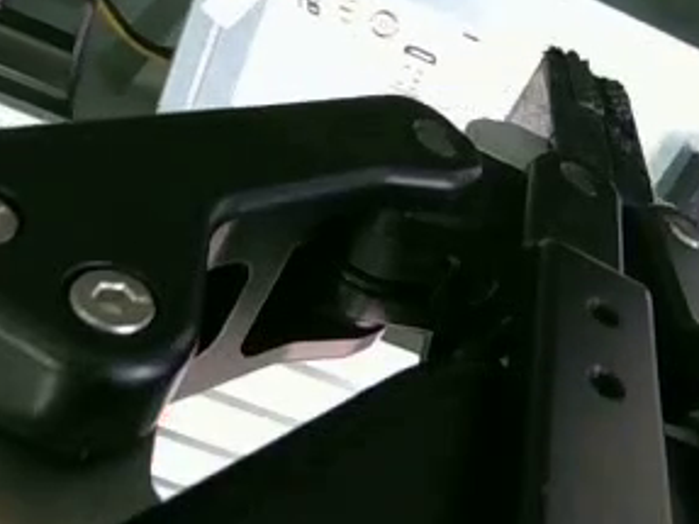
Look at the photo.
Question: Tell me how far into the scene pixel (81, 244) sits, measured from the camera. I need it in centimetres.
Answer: 8 centimetres

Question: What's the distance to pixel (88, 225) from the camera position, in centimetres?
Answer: 8 centimetres

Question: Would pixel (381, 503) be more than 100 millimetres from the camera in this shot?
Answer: no

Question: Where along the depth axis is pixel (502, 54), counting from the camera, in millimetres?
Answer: 215 millimetres

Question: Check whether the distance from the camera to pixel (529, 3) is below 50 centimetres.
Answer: yes

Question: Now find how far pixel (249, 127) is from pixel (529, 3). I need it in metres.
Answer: 0.12 metres

